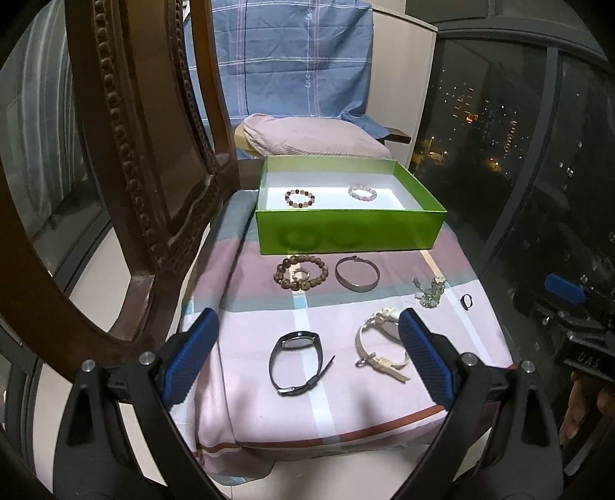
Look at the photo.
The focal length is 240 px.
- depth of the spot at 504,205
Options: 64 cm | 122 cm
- 64 cm
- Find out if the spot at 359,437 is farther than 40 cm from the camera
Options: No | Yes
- No
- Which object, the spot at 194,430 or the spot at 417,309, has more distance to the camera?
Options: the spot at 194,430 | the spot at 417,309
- the spot at 417,309
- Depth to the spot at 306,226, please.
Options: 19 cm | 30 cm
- 30 cm
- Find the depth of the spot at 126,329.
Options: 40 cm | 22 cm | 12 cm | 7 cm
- 12 cm
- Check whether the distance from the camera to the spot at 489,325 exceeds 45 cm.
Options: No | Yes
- No
